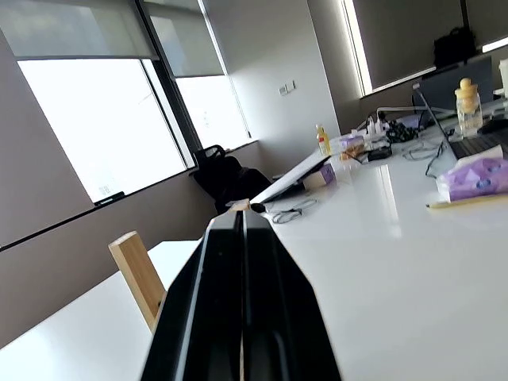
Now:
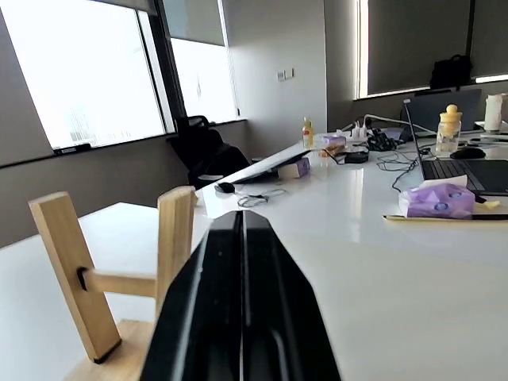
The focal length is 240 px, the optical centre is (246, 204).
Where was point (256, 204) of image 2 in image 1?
[291, 218]
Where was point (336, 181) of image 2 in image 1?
[363, 181]
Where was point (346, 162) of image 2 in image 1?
[370, 160]
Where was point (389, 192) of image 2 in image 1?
[424, 181]
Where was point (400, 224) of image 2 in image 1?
[444, 210]
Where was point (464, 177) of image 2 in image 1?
[498, 148]
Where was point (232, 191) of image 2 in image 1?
[264, 210]
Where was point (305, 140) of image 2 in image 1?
[322, 147]
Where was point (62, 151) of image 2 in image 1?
[101, 202]
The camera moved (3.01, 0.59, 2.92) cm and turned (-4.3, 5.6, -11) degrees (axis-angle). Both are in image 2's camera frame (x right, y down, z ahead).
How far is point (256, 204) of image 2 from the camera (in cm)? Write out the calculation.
Match in image 1: (291, 218)
Lens distortion: small
Corrected for the turn = (291, 218) rotated by (4.3, -5.6, 11) degrees = (265, 206)
Shift in x = 265 - 256 = 9 px, too small to triangulate
Estimated depth ≈ 77.2 cm
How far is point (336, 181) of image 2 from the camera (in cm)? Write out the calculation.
Match in image 1: (363, 181)
Lens distortion: small
Corrected for the turn = (363, 181) rotated by (4.3, -5.6, 11) degrees = (340, 184)
Shift in x = 340 - 336 = 4 px, too small to triangulate
Estimated depth ≈ 87.1 cm
